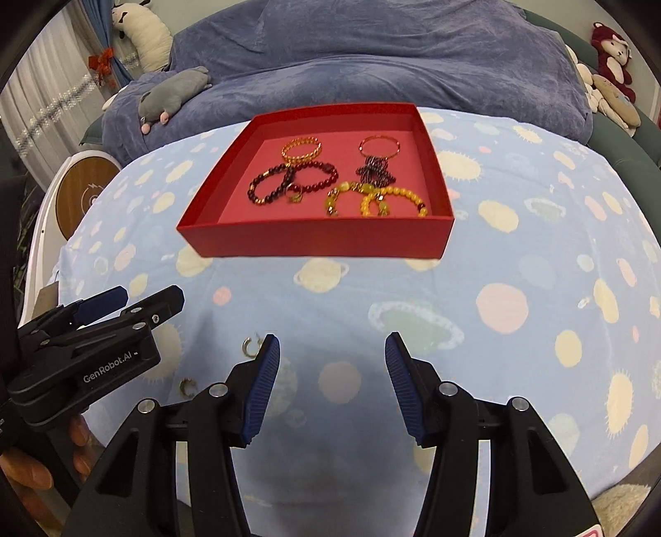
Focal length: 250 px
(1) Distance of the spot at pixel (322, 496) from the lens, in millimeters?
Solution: 124
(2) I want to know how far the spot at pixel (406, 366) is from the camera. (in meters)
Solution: 0.091
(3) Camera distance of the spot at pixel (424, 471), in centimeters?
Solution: 12.4
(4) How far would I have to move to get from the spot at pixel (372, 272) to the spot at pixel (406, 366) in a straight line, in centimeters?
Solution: 12.4
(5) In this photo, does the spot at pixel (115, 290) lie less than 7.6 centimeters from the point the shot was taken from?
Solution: no
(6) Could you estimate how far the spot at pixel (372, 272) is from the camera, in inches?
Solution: 8.2
